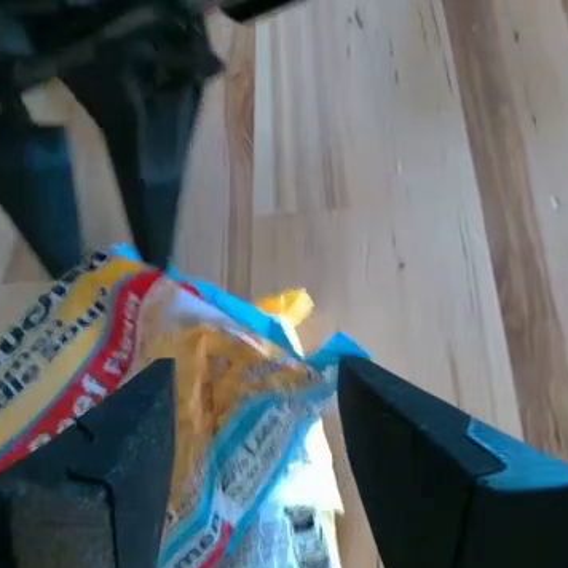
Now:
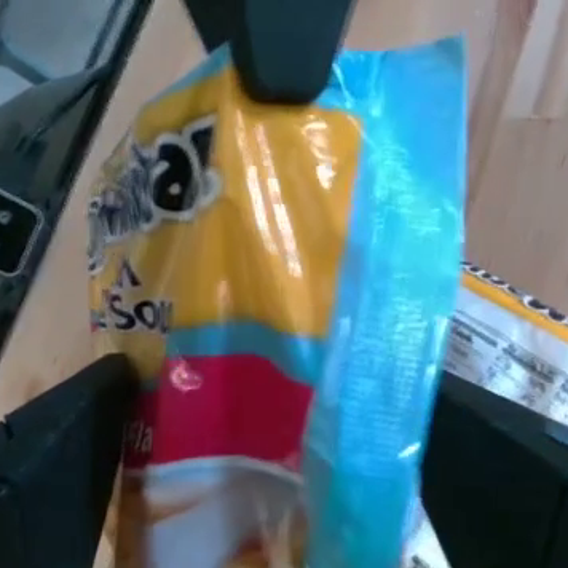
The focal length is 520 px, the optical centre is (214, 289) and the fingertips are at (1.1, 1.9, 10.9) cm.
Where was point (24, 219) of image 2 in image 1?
out of view
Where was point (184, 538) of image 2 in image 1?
out of view
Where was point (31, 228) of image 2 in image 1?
out of view
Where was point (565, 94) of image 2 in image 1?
[294, 194]
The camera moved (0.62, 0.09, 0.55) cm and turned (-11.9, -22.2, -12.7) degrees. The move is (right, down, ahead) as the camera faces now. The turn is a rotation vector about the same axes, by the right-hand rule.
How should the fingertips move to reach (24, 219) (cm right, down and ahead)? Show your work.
Match in image 1: out of view, so can't triangulate
Depth ≈ 30.0 cm
Right of the camera = (x - centre x) * depth / focal length = (24 - 214) * 30.0 / 520 = -11.0 cm
Down from the camera = (y - centre y) * depth / focal length = (219 - 289) * 30.0 / 520 = -4.0 cm
From the fingertips = (right, down, depth) - fingertips = (-11.0, -4.0, 30.0) - (1.1, 1.9, 10.9) = (-12.1, -5.9, 19.1) cm
Is that point where the fingertips would close? no
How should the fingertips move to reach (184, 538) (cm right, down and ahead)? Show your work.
Match in image 1: out of view, so can't triangulate
Depth ≈ 8.9 cm
Right of the camera = (x - centre x) * depth / focal length = (184 - 214) * 8.9 / 520 = -0.5 cm
Down from the camera = (y - centre y) * depth / focal length = (538 - 289) * 8.9 / 520 = 4.3 cm
From the fingertips = (right, down, depth) - fingertips = (-0.5, 4.3, 8.9) - (1.1, 1.9, 10.9) = (-1.6, 2.4, -2.0) cm
Is that point where the fingertips would close? maybe
